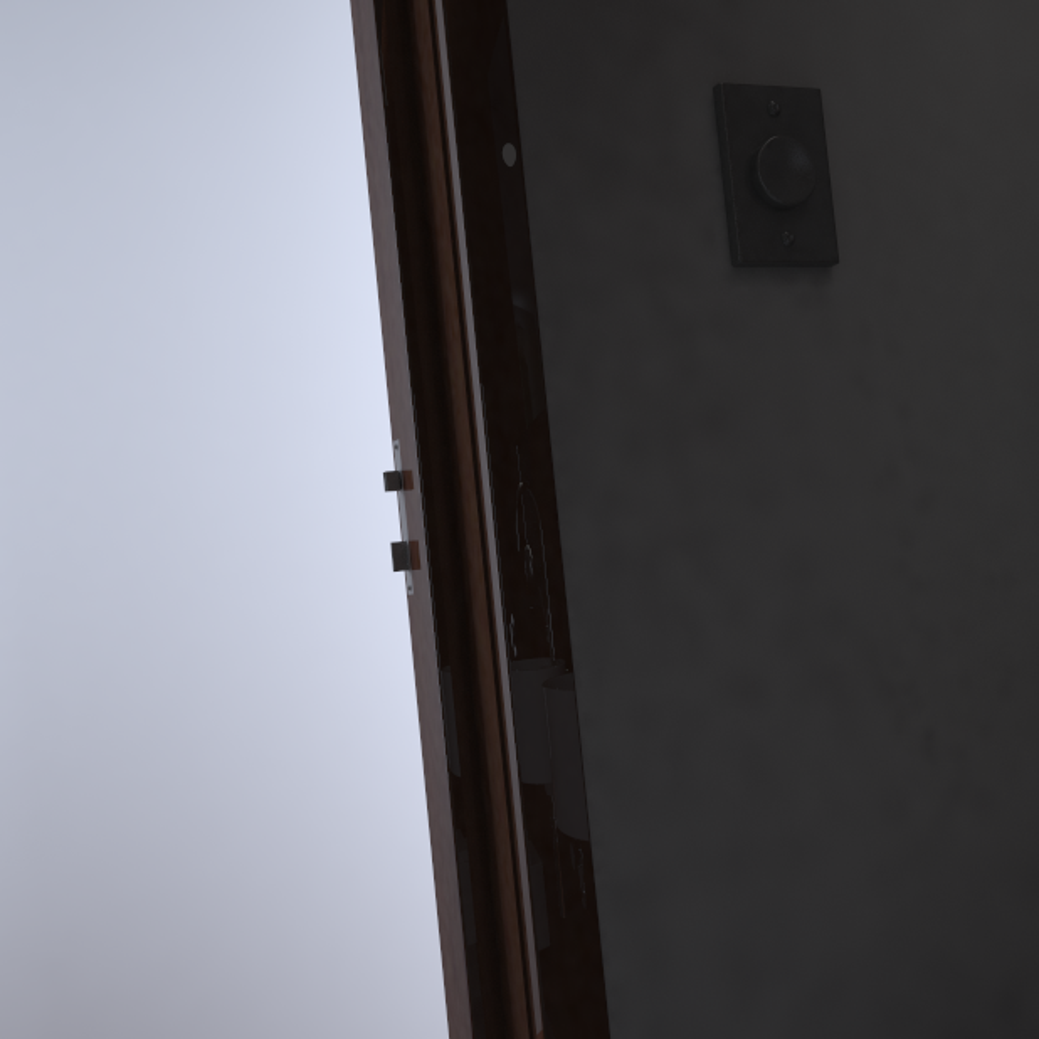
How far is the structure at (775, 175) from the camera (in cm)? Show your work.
Edge pixels: (767, 85), (786, 267)
True size: about 16.4 cm
Size in the image = sqrt((786 - 767)^2 + (267 - 85)^2) = 183 px
Focal length: about 1490 px
Depth = focal length * true size / size in the image = 1490 * 16.4 / 183 = 133.5 cm
